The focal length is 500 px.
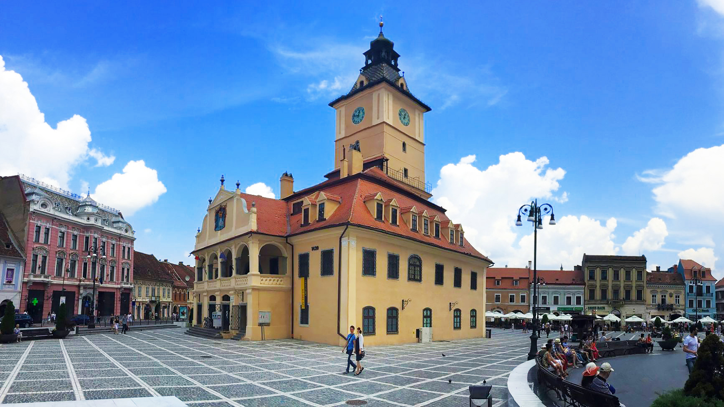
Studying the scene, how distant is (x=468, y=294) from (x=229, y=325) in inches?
797

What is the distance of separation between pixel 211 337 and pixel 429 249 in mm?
16880

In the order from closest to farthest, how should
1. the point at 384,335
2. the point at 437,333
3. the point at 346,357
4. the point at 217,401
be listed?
the point at 217,401
the point at 346,357
the point at 384,335
the point at 437,333

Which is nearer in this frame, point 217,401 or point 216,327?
point 217,401

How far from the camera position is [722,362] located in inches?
348

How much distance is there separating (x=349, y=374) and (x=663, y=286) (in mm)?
77399

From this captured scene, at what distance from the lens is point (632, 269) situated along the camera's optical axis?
7788 centimetres

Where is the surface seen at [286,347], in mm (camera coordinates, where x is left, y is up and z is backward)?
(4325, -8267, -28422)

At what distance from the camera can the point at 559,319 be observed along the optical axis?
60.1m

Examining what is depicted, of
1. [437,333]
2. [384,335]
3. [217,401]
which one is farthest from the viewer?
[437,333]

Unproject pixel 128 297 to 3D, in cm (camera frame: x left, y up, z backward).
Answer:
(3278, -1313, -6975)

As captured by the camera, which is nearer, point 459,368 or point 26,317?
point 459,368

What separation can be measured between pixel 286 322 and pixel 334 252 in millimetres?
7046

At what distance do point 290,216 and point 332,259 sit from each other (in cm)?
891

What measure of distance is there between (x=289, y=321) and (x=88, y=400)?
2199 cm

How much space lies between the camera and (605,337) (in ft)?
110

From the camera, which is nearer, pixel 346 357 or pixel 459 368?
pixel 459 368

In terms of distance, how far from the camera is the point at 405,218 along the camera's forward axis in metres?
35.8

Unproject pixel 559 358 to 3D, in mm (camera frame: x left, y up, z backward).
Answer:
(-7412, -5829, -18641)

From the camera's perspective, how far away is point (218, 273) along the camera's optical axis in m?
40.9

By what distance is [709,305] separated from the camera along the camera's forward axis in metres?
79.8

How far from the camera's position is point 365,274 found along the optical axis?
30.7 meters

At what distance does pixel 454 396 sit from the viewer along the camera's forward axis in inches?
583
